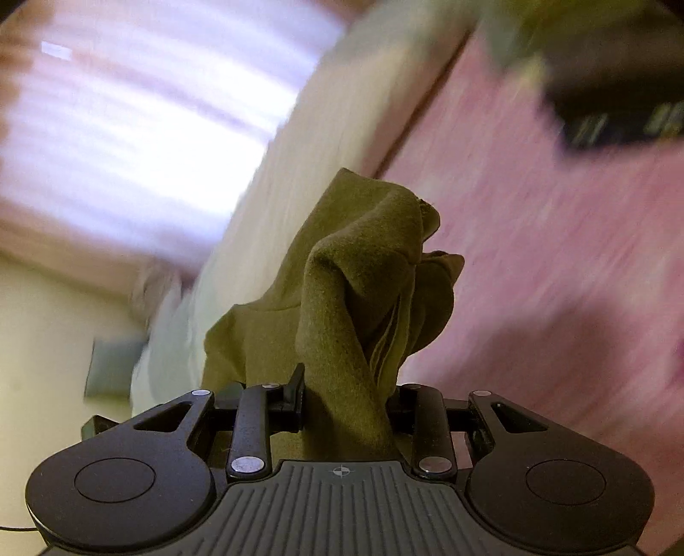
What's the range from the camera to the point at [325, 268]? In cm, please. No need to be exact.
The point at [325, 268] sits 11 cm from the camera.

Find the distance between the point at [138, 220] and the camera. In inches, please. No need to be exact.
The distance from the camera to the point at [138, 220] is 64 in.

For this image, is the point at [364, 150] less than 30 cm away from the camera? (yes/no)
no

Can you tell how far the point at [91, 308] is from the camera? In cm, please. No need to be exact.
The estimated depth of the point at [91, 308] from the camera is 169 cm.

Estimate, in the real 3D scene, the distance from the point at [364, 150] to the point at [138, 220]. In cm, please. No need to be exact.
The actual distance between the point at [364, 150] and the point at [138, 220] is close to 166 cm.

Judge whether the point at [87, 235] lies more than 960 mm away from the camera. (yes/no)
yes

